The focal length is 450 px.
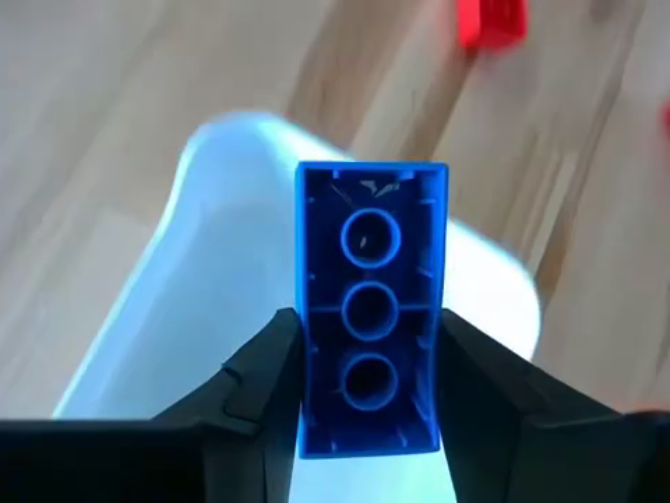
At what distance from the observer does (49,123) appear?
0.199 metres

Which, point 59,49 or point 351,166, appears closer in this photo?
point 351,166

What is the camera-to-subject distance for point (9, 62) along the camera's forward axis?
197 millimetres

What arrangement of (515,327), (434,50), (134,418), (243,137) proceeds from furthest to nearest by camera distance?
(434,50)
(134,418)
(515,327)
(243,137)

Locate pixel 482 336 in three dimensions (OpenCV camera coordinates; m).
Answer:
(0.029, 0.017, 0.089)

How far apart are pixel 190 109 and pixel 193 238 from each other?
6.3 centimetres

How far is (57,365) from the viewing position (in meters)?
0.191

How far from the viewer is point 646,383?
11.19 inches

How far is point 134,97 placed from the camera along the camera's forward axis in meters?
0.211

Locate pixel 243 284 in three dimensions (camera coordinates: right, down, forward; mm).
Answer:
(-44, 16, 215)

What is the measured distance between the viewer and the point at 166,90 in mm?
216

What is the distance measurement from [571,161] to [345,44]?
0.156 metres

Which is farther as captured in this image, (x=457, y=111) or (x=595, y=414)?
(x=457, y=111)

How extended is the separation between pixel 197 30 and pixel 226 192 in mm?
83

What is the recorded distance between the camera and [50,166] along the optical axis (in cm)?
19.8

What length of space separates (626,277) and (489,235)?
102mm

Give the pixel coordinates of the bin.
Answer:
(225, 168)

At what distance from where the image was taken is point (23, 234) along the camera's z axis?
19.2 cm
